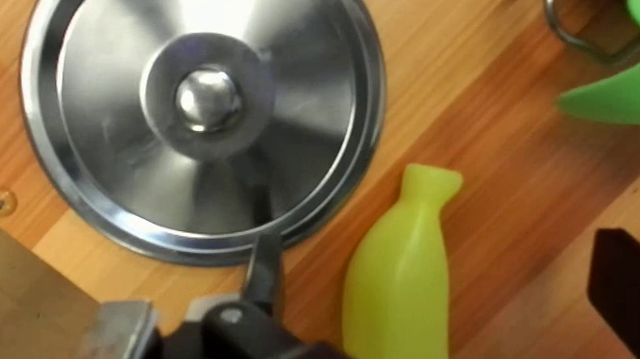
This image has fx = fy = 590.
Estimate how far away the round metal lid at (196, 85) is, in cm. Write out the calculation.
Physical span: about 9.8 cm
Edge pixels: (20, 85), (384, 85)
Span in the image = 384 - 20 = 364 px
Depth = focal length * physical span / span in the image = 590 * 9.8 / 364 = 15.9 cm
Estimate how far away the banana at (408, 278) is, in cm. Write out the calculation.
Physical span: about 3.0 cm
Edge pixels: (345, 275), (448, 280)
Span in the image = sqrt((448 - 345)^2 + (280 - 275)^2) = 103 px
Depth = focal length * physical span / span in the image = 590 * 3.0 / 103 = 17.2 cm
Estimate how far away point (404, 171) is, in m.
0.18
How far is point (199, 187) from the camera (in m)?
0.17
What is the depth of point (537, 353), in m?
0.20
